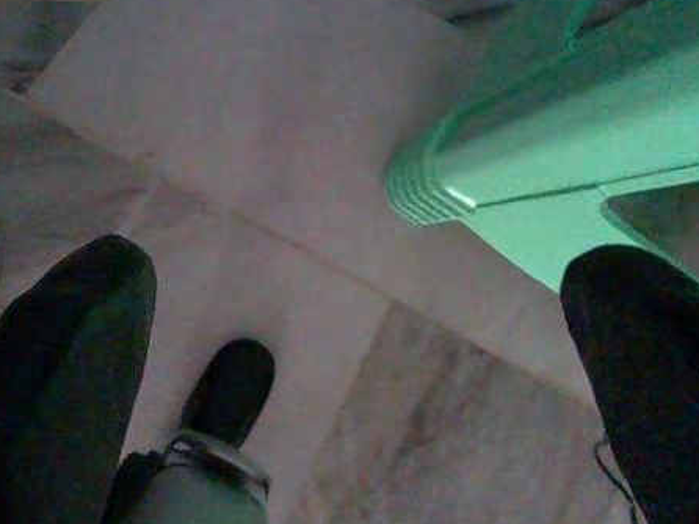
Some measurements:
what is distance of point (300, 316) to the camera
0.691 metres
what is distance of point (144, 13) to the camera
0.657 metres
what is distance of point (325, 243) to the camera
0.693 metres
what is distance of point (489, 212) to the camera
0.505 metres
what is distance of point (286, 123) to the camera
0.684 metres
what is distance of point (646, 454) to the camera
0.083 metres
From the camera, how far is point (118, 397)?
0.082 metres
